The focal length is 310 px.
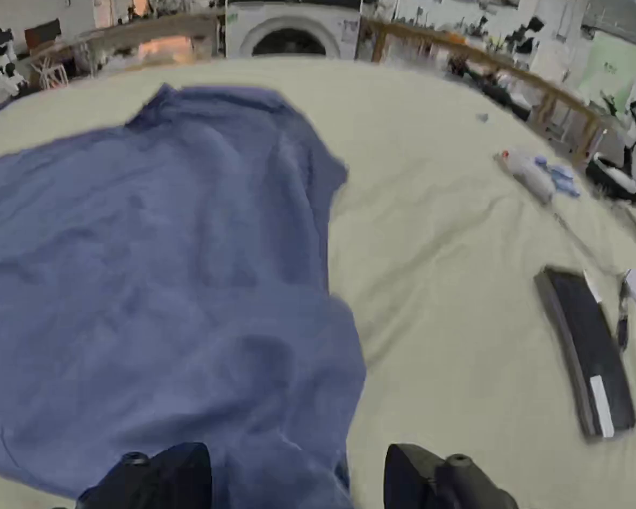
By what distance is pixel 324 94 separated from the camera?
536mm

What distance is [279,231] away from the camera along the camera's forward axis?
0.23m

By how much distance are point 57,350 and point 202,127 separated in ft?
0.94

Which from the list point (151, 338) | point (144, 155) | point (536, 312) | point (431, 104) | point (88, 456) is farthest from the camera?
point (431, 104)

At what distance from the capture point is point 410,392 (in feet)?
0.53

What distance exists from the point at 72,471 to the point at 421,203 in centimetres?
35.6

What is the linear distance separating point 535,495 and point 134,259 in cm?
33.3

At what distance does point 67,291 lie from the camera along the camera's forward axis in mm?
186

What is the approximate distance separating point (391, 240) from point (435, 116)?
42.1 centimetres

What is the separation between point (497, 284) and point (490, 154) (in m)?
0.32

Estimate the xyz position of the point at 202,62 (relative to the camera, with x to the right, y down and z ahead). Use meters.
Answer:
(-0.331, -0.605, 0.789)

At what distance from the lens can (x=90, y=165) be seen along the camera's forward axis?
31.0 cm

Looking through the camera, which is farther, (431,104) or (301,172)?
(431,104)

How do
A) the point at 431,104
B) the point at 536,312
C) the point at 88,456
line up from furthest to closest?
the point at 431,104 > the point at 536,312 > the point at 88,456

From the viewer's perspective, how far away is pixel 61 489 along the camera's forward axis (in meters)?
0.09

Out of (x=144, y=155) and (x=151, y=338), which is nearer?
(x=151, y=338)

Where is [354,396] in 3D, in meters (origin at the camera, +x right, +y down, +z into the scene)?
(0.021, 0.077, 0.154)

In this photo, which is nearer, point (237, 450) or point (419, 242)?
point (237, 450)

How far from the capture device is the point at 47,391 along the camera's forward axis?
0.13 m

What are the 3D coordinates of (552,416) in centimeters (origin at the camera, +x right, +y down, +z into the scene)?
(17.1, 10.4, 15.4)

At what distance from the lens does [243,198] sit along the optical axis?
0.870 feet

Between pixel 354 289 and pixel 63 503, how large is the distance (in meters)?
0.24

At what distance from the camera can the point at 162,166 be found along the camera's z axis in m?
0.31
